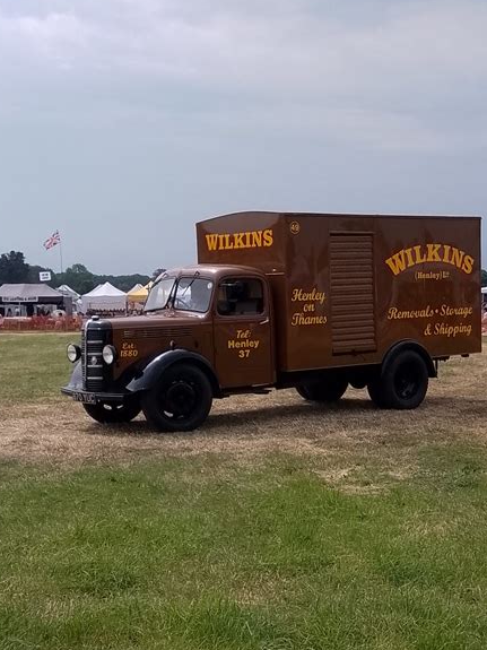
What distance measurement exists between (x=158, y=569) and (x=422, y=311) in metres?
8.44

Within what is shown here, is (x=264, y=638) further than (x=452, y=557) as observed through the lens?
No

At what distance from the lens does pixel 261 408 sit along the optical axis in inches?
524

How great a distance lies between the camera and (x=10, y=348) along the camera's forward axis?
1129 inches

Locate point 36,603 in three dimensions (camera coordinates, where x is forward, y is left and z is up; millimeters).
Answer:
(4572, 1062, -1427)

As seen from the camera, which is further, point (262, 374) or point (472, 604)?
point (262, 374)

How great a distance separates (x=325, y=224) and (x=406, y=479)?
478 cm

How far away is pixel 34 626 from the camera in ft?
13.9

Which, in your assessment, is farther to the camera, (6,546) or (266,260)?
(266,260)

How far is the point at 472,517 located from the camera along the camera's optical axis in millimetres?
6319

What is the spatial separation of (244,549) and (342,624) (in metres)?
1.36

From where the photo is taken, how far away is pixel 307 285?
11.6 metres

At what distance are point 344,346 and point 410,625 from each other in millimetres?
7844

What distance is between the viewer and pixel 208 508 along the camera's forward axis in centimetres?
664

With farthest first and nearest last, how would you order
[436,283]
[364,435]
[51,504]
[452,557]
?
1. [436,283]
2. [364,435]
3. [51,504]
4. [452,557]

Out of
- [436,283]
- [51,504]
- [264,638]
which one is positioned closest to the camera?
[264,638]

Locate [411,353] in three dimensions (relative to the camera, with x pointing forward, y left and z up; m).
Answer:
(12.74, -2.42, -0.41)

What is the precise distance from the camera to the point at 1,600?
4.59 meters

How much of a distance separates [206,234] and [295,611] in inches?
338

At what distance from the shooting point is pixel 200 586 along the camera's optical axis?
486cm

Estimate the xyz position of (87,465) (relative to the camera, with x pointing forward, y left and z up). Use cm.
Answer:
(856, 150, -135)

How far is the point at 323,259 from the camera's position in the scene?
38.3 ft

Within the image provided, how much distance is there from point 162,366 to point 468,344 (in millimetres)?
5300
